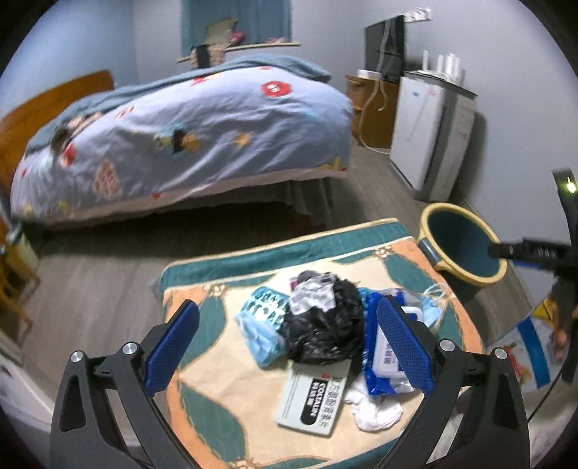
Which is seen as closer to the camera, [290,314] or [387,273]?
[290,314]

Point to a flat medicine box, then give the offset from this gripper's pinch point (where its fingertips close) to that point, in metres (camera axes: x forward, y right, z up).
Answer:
[313,399], offset (0.084, 0.028, -0.158)

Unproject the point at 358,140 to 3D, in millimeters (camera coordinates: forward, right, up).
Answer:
(1415, 492, 692)

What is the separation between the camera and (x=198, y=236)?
0.792m

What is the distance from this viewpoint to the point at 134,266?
0.686 metres

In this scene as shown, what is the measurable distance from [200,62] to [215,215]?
252.2cm

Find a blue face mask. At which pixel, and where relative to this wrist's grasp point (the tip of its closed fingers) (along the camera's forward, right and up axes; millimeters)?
(260, 339), offset (142, -38, -100)

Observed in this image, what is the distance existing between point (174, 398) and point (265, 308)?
0.203 metres

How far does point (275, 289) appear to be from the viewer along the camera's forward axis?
0.367 metres

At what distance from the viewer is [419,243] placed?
0.409 metres

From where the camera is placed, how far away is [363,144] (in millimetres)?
1390

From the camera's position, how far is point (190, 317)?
3.85 inches

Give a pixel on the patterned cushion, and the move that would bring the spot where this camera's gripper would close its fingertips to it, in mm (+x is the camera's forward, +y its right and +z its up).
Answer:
(217, 400), offset (100, -97, -185)

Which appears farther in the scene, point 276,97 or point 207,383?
point 276,97

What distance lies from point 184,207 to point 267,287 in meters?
0.485

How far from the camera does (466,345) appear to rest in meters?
0.255

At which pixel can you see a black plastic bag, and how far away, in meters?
[325,325], 0.251 meters

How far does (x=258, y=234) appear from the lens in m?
0.794

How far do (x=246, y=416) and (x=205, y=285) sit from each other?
23.2 centimetres

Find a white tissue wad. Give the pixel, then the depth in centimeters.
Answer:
(376, 410), 20.9 centimeters

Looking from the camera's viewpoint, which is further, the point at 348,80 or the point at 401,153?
the point at 348,80

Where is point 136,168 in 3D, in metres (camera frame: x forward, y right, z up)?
(0.555, -0.483, 0.222)
